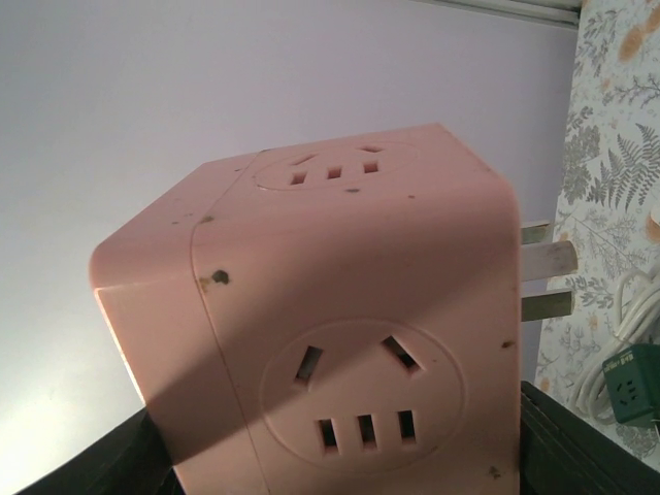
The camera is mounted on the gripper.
| nearest to cam (the point at (103, 167)|the point at (638, 52)) | the point at (638, 52) |
| the point at (11, 387) observed depth | 67 cm |
| depth order the point at (604, 452) vs the point at (162, 92) - farther | the point at (162, 92) |
| the point at (149, 273) depth estimate | 6 cm |
| the point at (427, 320) observed depth | 6 cm |
